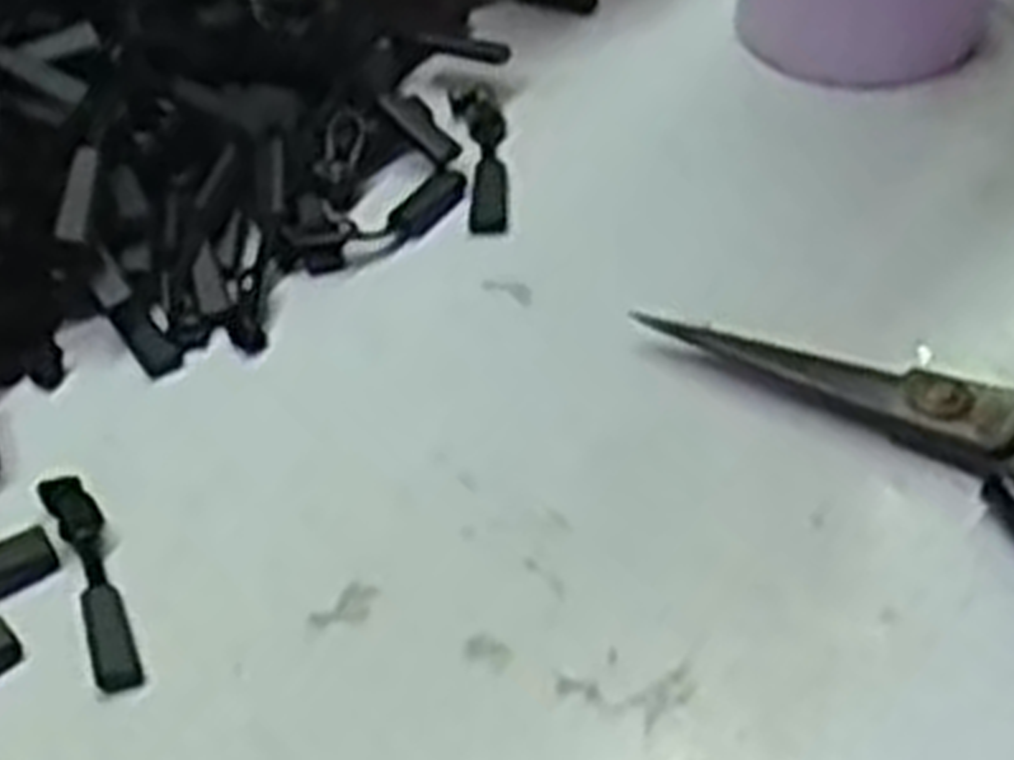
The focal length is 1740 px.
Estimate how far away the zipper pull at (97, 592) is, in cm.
35.2
